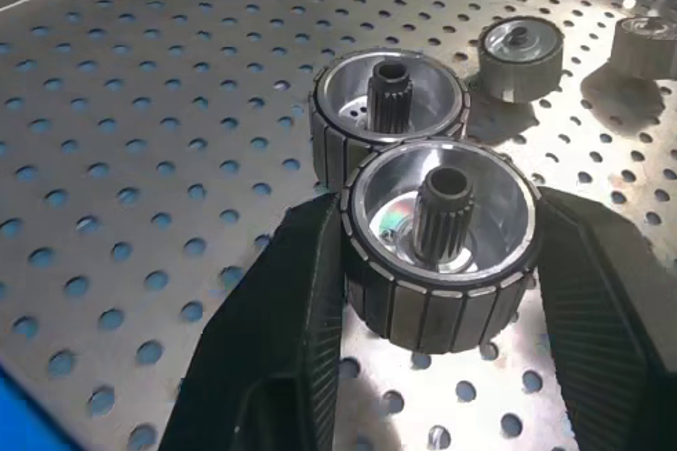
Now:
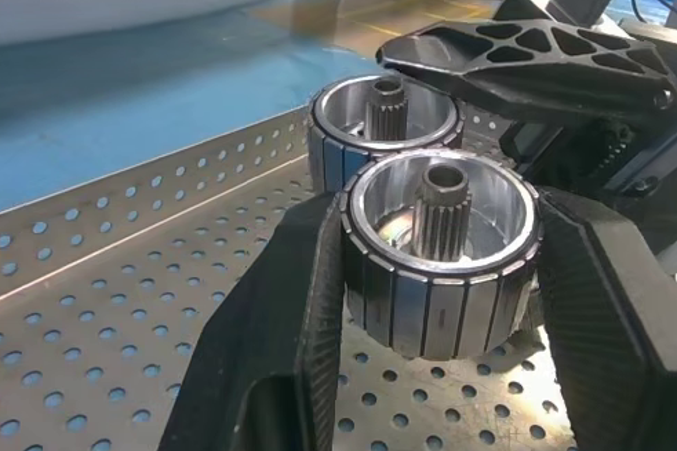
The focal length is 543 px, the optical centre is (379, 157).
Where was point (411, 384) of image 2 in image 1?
hidden
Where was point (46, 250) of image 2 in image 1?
out of view
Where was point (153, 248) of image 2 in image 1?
out of view
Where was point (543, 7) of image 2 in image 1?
out of view
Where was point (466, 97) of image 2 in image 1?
moved
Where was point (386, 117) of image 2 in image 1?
moved
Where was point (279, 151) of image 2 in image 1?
out of view
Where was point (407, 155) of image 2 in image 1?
moved
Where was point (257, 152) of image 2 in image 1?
out of view
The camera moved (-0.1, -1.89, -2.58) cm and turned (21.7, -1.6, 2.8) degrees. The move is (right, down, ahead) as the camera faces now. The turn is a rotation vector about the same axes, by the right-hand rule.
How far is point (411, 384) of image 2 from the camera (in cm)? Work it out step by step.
In image 1: hidden, so can't triangulate
Estimated depth ≈ 21.4 cm
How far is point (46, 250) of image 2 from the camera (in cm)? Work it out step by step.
In image 1: out of view, so can't triangulate
Estimated depth ≈ 24.0 cm
